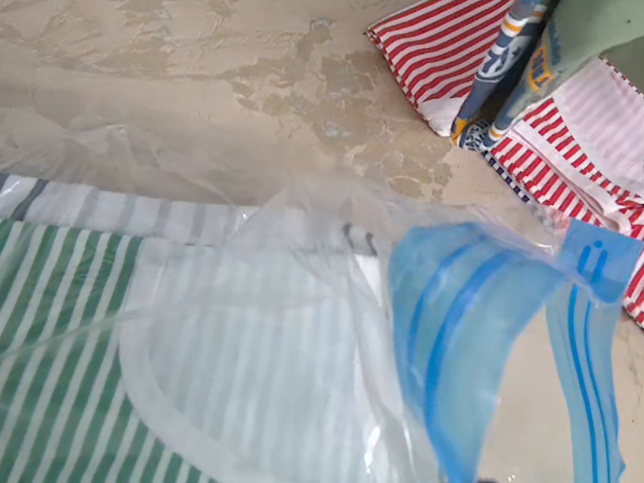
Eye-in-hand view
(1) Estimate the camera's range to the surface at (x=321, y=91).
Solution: The camera is 16.4 inches from the surface at (x=321, y=91).
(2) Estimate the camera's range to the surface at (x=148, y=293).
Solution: The camera is 12.3 inches from the surface at (x=148, y=293).
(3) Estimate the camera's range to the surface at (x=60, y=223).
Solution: The camera is 13.1 inches from the surface at (x=60, y=223).
